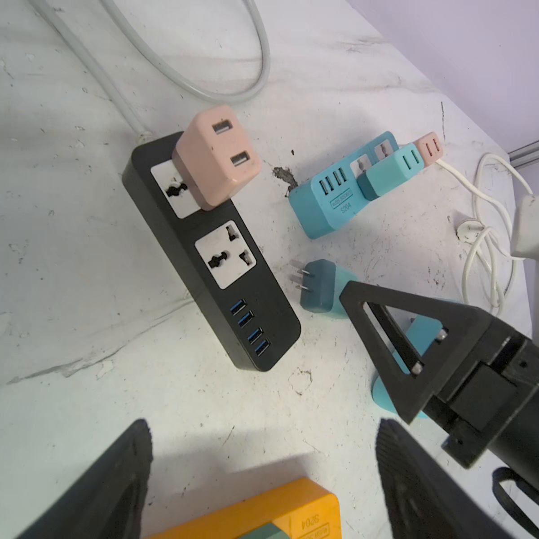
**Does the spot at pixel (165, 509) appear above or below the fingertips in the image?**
In the image, the spot at pixel (165, 509) is below the fingertips.

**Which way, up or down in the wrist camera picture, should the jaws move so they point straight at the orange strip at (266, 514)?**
Camera frame says down.

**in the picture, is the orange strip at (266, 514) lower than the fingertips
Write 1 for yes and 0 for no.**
1.

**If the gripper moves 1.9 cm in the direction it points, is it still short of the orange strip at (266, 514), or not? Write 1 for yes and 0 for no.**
1

